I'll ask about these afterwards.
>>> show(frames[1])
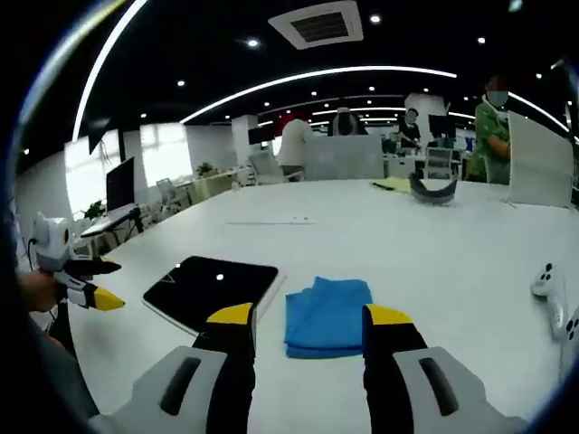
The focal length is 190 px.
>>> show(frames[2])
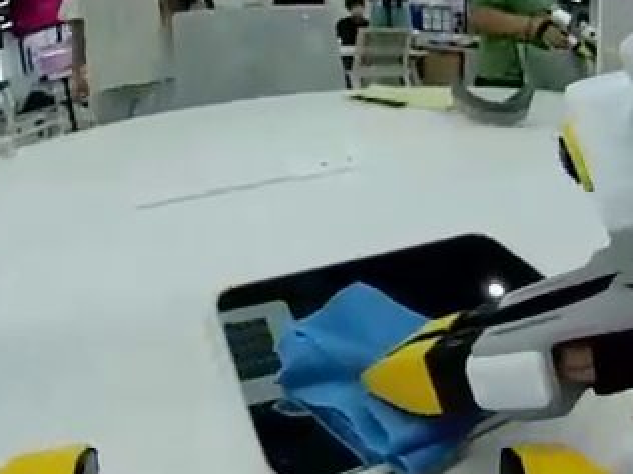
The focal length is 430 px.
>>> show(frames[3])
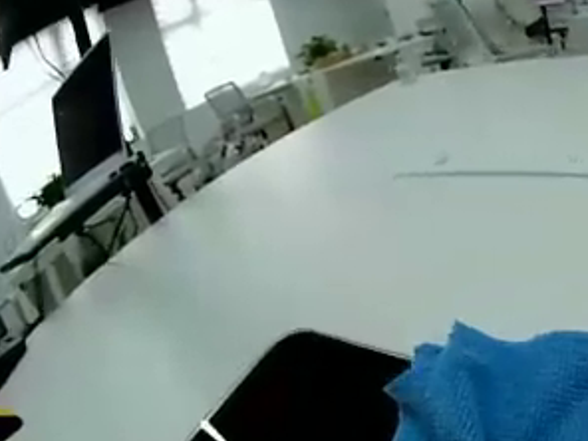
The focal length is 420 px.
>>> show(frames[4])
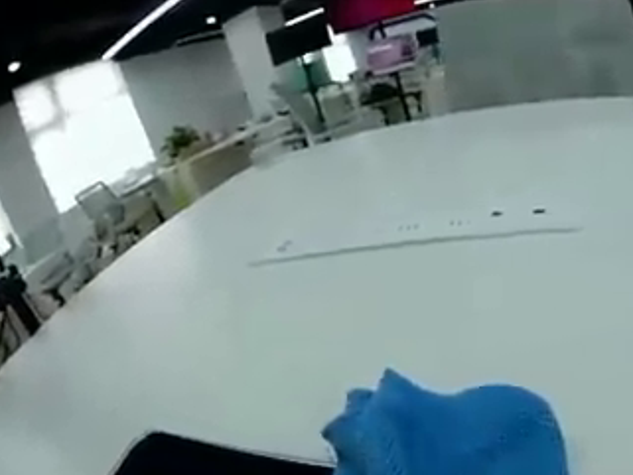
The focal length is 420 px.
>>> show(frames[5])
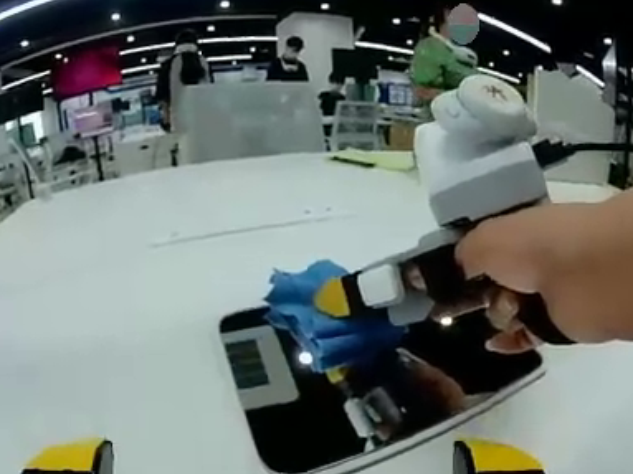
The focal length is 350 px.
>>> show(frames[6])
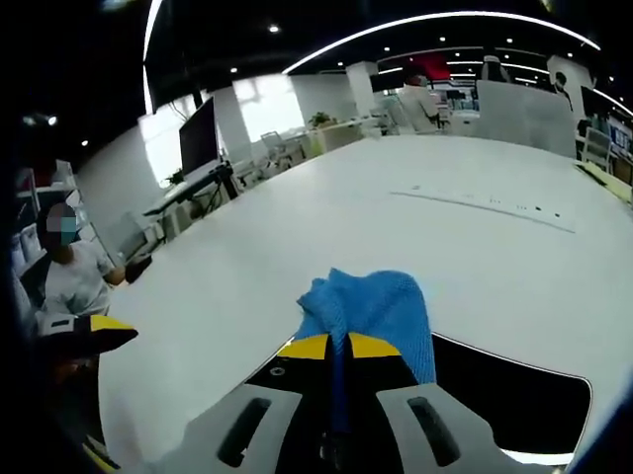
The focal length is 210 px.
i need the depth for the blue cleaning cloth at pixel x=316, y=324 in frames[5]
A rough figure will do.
0.24 metres.
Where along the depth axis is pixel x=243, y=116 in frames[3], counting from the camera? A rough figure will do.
4.02 metres.
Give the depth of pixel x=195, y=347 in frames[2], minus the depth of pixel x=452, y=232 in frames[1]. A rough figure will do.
-0.08 metres.
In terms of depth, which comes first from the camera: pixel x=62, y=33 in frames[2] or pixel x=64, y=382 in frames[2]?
Pixel x=64, y=382 in frames[2].
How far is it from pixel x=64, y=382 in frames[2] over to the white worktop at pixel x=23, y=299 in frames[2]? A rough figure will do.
0.13 metres.
